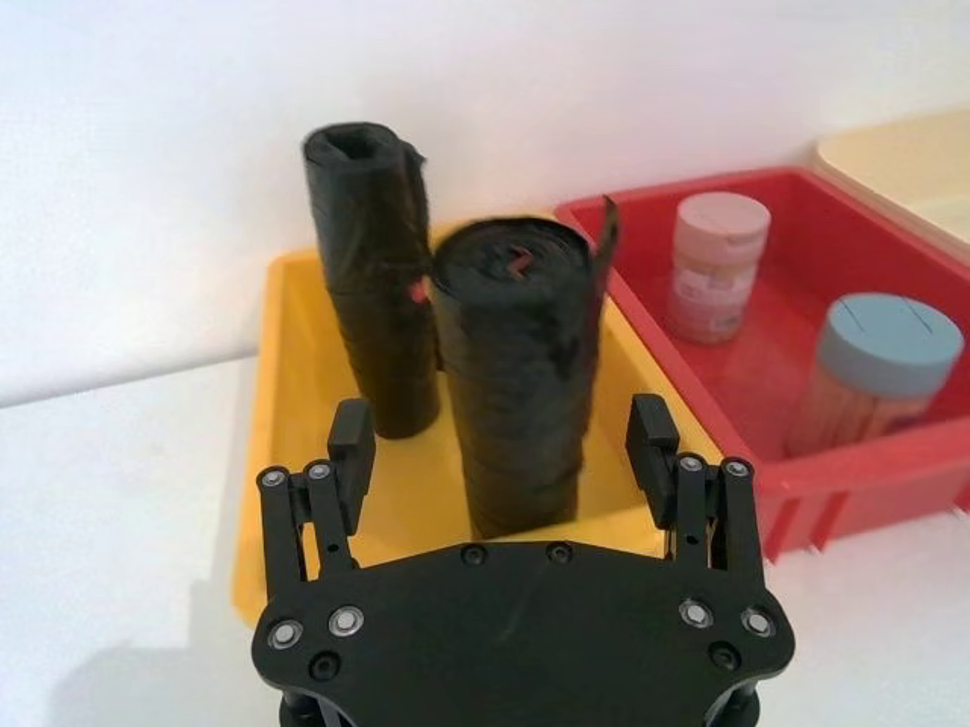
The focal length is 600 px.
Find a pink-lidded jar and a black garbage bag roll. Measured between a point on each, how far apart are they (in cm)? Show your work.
Pink-lidded jar: at (722, 226), depth ≈ 34.4 cm
Black garbage bag roll: at (369, 200), depth ≈ 25.0 cm
Gap in the image plane ≈ 18.6 cm
Depth gap = 34.4 - 25.0 = 9.4 cm
Total distance = sqrt(gap in the image plane^2 + depth gap^2) = sqrt(18.6^2 + 9.4^2) = 20.8 cm
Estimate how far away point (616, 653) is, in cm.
9.7
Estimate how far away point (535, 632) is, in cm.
10.1
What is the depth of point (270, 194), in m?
0.351
